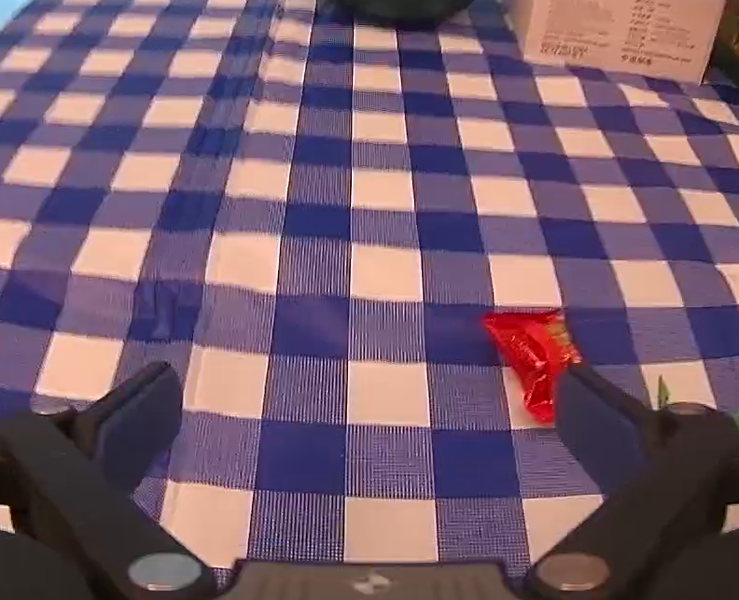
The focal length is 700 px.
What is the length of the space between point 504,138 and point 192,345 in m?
0.201

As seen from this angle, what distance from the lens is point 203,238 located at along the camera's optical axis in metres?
0.280

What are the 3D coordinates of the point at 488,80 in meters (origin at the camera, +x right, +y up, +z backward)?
(0.072, 0.130, -0.399)

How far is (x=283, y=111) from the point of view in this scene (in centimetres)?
35.4

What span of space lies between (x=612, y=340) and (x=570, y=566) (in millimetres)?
212

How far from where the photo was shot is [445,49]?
421 mm

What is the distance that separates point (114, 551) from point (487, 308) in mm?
216

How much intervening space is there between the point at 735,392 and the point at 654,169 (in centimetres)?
14.6

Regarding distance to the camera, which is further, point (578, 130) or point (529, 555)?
point (578, 130)

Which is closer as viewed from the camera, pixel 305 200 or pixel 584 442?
pixel 584 442

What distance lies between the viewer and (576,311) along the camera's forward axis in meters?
0.271

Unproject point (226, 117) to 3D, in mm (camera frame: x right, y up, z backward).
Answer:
(-74, 93, -344)

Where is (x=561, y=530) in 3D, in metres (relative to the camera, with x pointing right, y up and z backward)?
(0.060, -0.074, -0.207)

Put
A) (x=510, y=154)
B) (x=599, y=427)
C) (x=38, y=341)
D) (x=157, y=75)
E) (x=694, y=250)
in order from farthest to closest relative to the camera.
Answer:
1. (x=157, y=75)
2. (x=510, y=154)
3. (x=694, y=250)
4. (x=38, y=341)
5. (x=599, y=427)

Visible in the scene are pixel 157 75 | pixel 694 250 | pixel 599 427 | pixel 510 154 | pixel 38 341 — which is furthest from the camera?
pixel 157 75

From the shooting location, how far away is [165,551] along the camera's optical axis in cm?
6.7

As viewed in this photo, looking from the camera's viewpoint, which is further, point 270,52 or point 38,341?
point 270,52

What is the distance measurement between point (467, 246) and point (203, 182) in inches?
4.76

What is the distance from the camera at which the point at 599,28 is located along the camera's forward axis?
0.406 metres

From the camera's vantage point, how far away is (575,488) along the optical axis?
218 millimetres

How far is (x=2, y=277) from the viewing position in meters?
0.255

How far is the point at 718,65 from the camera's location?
453 millimetres

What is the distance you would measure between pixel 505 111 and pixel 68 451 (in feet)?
1.099
